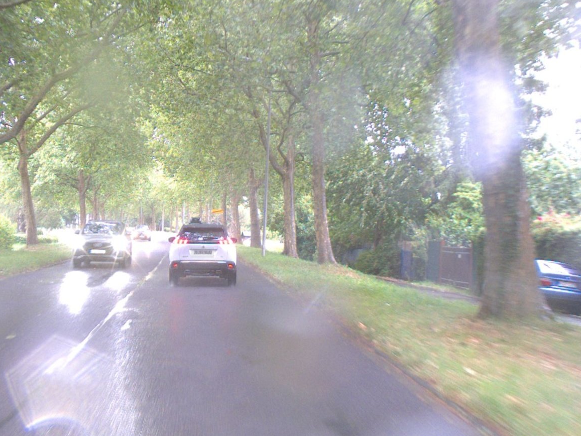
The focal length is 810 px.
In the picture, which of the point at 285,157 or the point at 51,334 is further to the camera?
the point at 285,157

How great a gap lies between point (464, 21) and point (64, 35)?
13161 mm

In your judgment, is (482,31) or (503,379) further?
(482,31)

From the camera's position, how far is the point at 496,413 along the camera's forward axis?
6518 mm

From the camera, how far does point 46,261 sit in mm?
27873

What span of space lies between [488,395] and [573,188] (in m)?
22.7

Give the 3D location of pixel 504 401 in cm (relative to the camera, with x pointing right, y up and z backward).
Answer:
(171, -139, -658)

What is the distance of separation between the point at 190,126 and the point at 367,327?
42.5 meters

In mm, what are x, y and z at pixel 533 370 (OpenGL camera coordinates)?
(2347, -1411, -8019)

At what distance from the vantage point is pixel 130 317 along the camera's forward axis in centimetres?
1289

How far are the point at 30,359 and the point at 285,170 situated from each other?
3376 cm

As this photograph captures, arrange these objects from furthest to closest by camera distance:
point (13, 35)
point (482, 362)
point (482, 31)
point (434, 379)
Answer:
point (13, 35) > point (482, 31) > point (482, 362) > point (434, 379)

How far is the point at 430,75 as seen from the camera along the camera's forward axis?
18.0 meters

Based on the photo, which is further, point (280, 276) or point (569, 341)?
point (280, 276)

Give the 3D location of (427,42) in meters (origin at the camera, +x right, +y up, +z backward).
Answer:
(3.25, 3.98, -19.65)

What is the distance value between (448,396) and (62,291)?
11.9 m

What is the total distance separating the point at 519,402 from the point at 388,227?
38.7 m

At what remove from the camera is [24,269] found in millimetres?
23929

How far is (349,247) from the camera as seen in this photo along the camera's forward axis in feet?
182

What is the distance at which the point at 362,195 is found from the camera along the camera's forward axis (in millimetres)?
46436

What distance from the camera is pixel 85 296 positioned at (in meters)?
16.4

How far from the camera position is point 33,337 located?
10.3m

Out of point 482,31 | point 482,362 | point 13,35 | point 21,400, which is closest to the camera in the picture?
point 21,400
